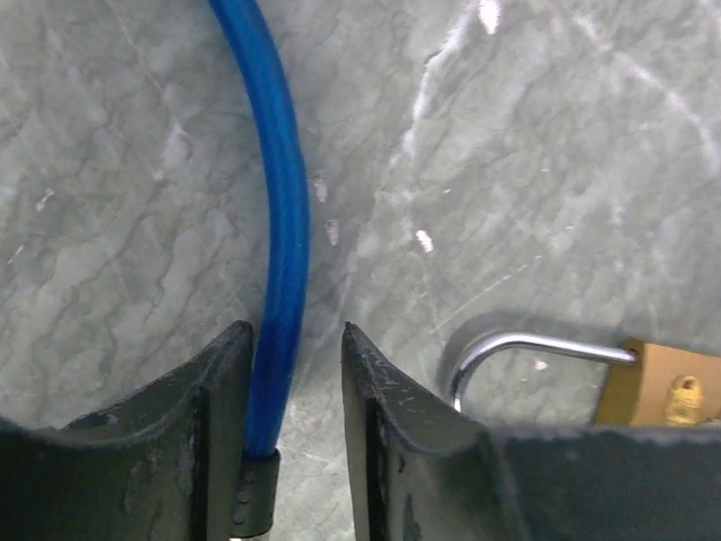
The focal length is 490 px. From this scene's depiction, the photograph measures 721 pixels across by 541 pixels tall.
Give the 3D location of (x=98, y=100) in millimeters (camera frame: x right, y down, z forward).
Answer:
(-73, -47, 129)

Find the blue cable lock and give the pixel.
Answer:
(285, 202)

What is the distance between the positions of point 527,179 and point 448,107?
0.126ft

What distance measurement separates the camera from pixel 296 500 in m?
0.167

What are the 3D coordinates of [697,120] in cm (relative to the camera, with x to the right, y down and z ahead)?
(12.5, -5.6, 19.2)

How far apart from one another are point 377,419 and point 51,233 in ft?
0.361

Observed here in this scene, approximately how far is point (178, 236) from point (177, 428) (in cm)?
8.5

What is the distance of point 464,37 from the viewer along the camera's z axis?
0.521 ft

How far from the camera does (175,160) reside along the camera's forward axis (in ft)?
0.452

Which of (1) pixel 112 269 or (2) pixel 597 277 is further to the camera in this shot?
(2) pixel 597 277

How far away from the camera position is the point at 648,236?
19.3cm

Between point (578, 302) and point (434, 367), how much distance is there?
61mm

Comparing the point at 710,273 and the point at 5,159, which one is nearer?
the point at 5,159

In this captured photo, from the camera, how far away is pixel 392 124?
0.156 m

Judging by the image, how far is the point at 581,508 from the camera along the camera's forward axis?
0.106 feet

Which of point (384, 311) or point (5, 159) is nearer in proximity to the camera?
point (5, 159)

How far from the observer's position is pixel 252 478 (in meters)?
0.141

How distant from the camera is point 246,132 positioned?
0.468 ft
